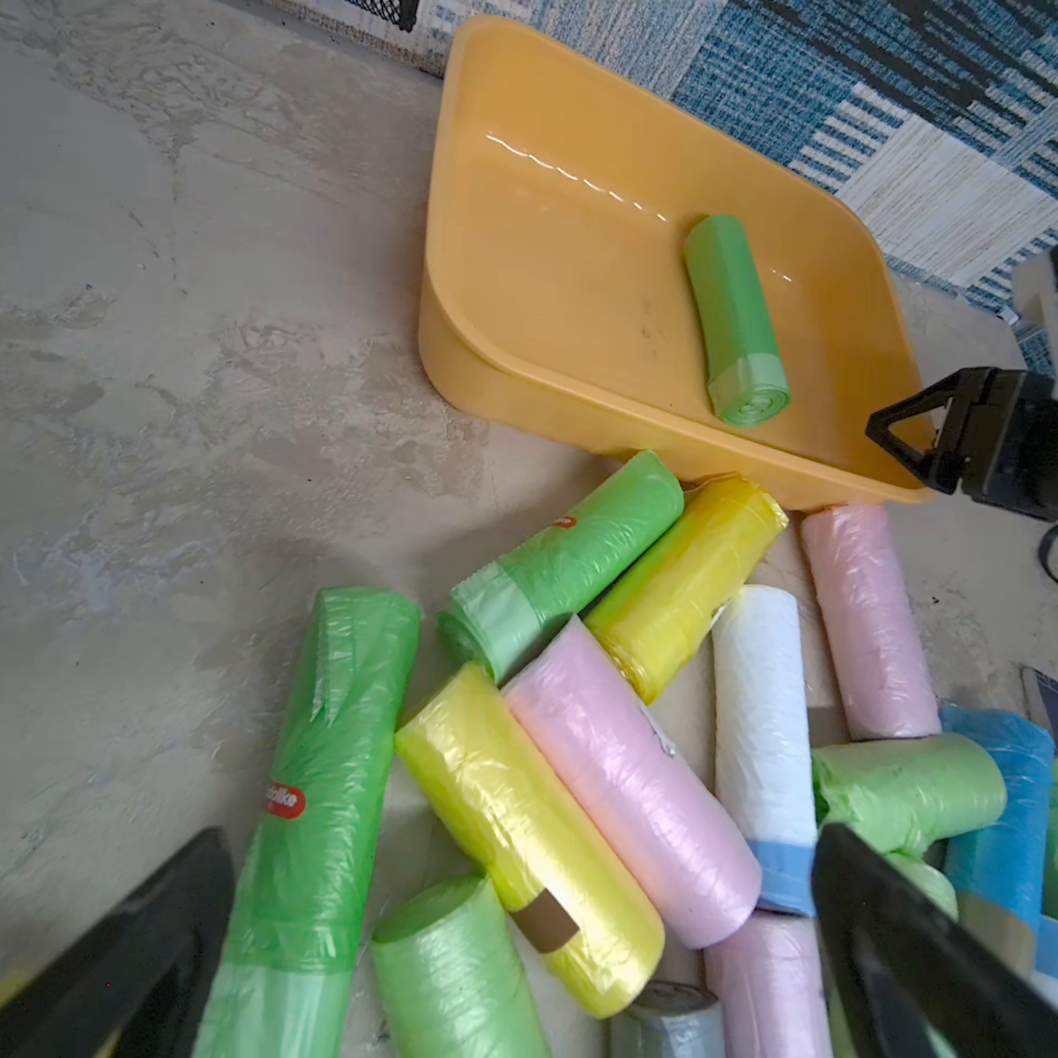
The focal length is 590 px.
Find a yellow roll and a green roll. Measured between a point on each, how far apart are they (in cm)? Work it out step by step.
Yellow roll: pixel (688, 578), depth ≈ 29.0 cm
Green roll: pixel (560, 558), depth ≈ 26.9 cm
Difference in the image plane ≈ 6.5 cm
Depth difference = 29.0 - 26.9 = 2.1 cm
Distance = √(difference in the image plane² + depth difference²) = √(6.5² + 2.1²) = 6.8 cm
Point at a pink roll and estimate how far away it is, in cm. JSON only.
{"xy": [866, 622], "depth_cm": 35.2}
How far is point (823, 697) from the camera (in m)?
0.360
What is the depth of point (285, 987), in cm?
17.5
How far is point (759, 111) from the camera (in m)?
0.498
